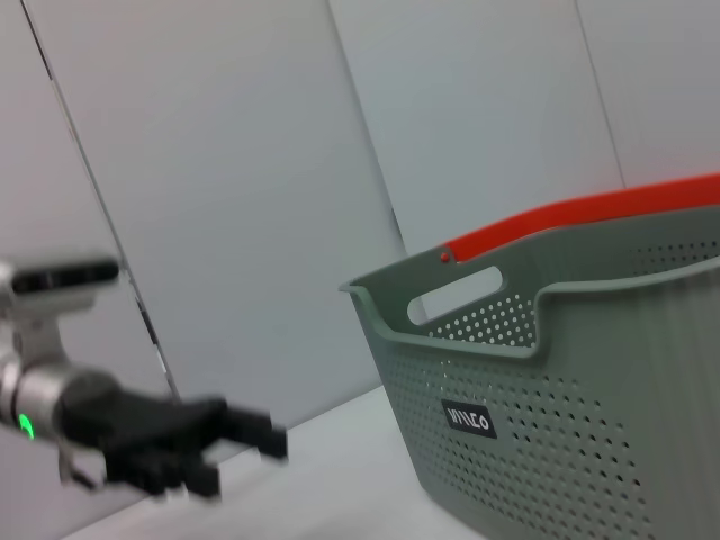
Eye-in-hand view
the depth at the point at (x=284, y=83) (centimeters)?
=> 91.4
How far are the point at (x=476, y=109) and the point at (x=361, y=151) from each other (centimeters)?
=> 23.9
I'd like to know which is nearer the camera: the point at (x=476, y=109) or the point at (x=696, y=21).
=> point at (x=696, y=21)
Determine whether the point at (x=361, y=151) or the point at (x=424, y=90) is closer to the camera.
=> point at (x=424, y=90)
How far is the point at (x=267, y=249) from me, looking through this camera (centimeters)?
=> 90.6
